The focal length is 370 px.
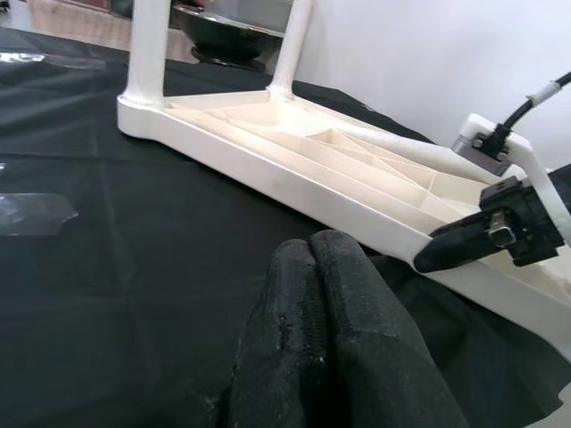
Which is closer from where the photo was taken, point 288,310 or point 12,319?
point 288,310

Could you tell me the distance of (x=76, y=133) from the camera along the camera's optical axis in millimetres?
363

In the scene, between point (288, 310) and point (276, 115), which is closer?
point (288, 310)

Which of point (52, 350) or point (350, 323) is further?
point (52, 350)

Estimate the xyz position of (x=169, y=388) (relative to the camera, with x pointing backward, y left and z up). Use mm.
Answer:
(-166, 55, -80)

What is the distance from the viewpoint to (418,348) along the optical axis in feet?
0.196

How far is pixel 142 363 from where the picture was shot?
173 millimetres

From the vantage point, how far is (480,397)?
22.9 centimetres

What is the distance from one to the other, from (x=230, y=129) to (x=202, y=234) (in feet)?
0.497

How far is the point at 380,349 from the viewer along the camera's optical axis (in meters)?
0.057

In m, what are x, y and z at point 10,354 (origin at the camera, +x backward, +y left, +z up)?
(-0.161, 0.124, -0.063)

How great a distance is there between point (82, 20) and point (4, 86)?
31.80 inches

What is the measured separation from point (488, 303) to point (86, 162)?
35.8 cm

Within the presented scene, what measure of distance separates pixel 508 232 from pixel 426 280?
8.1 centimetres

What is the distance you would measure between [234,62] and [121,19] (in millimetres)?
378

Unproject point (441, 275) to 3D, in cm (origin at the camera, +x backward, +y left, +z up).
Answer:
(-29.2, -12.1, -5.0)

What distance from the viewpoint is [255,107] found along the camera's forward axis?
1.745 ft

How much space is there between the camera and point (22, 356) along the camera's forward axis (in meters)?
0.162

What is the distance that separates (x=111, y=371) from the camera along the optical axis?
6.54 inches

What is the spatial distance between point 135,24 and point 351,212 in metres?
0.258

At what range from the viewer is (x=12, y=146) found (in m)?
0.310

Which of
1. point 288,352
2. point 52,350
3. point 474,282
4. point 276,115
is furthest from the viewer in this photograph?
point 276,115

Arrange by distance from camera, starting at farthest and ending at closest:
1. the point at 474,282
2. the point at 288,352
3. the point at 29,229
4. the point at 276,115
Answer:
1. the point at 276,115
2. the point at 474,282
3. the point at 29,229
4. the point at 288,352
